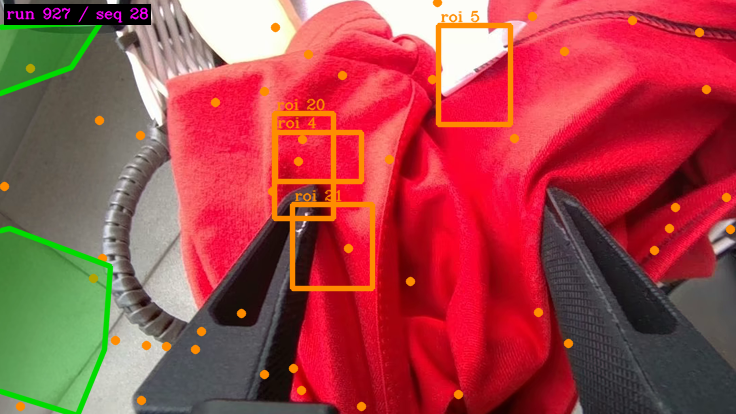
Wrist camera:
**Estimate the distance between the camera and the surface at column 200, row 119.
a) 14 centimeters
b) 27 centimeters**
a

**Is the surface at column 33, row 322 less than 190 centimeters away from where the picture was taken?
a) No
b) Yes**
b

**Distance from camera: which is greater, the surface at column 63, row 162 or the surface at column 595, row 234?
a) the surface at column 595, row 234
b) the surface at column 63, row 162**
b

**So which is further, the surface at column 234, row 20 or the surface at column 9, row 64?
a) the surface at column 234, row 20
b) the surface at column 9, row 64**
b

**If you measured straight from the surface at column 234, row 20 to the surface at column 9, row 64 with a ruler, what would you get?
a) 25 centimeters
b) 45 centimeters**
b

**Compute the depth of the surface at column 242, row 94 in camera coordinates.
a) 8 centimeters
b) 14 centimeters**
b

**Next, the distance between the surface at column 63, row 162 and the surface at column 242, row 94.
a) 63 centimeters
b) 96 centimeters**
a

